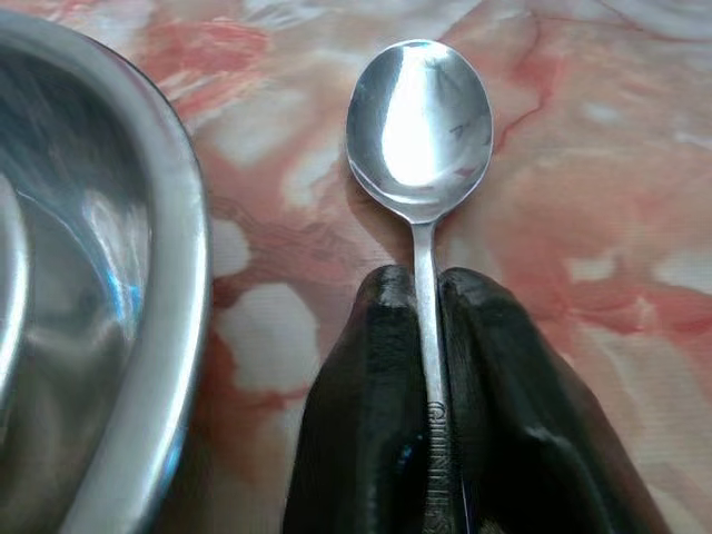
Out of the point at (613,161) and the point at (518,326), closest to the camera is the point at (518,326).
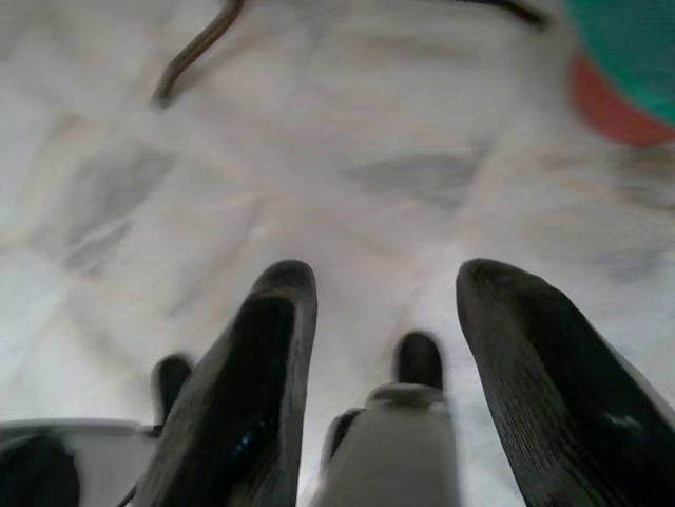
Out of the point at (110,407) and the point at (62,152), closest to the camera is the point at (110,407).
